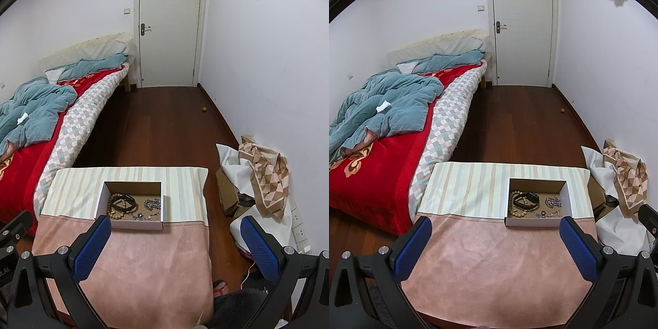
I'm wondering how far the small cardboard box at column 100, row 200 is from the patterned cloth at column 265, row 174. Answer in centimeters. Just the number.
77.1
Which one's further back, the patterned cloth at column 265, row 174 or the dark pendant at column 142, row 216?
patterned cloth
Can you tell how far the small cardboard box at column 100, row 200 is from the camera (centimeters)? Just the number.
40.7
